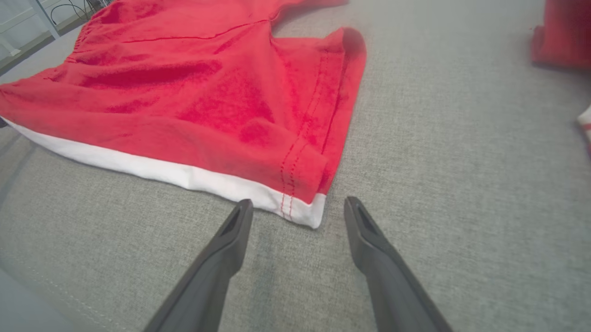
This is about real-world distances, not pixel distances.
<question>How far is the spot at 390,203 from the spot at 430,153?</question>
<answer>Around 36 millimetres</answer>
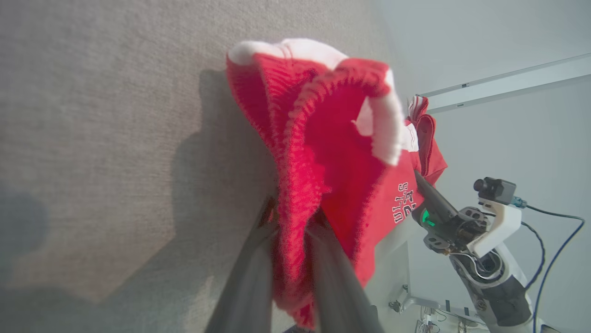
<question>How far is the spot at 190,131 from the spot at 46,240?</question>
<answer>Around 70 millimetres</answer>
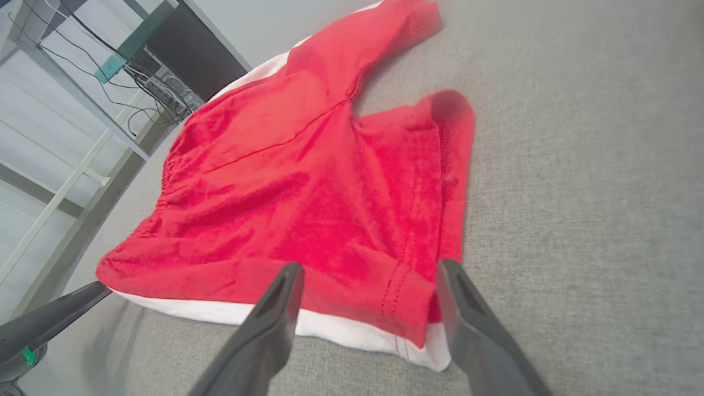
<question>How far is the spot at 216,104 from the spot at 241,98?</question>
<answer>Around 35 millimetres</answer>
